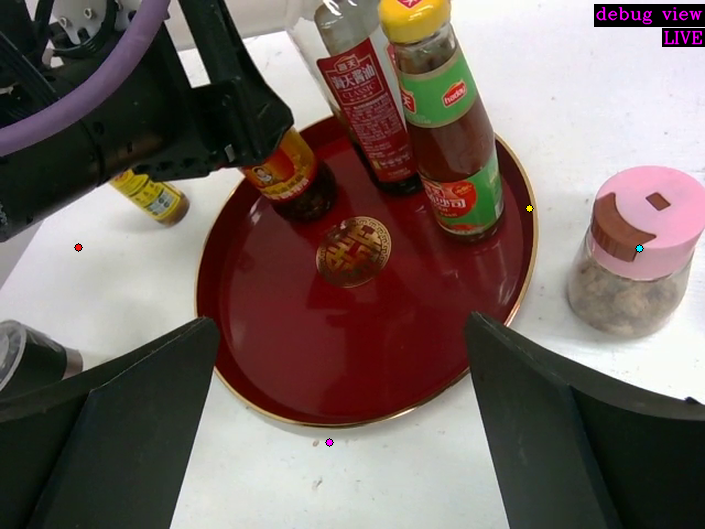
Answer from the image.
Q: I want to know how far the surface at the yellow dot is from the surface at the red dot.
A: 53.9 cm
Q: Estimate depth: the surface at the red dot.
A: 55.3 cm
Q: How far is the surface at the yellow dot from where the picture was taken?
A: 31.3 cm
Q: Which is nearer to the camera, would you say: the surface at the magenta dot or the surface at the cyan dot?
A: the surface at the cyan dot
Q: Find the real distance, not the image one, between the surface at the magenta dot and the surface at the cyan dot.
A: 23.4 cm
